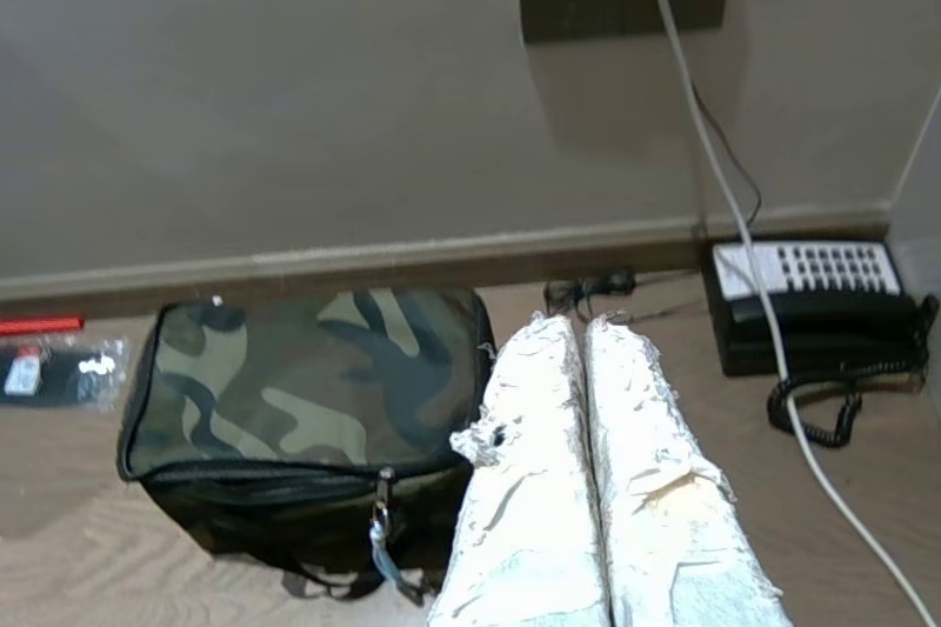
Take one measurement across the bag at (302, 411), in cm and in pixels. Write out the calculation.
Actual size ≈ 26.3 cm
Opposite edges: (275, 565), (324, 296)
Apparent size = √((324 − 275)² + (565 − 296)²) = 273 px
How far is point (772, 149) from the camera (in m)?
0.777
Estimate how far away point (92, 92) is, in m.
0.691
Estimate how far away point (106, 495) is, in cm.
82.0
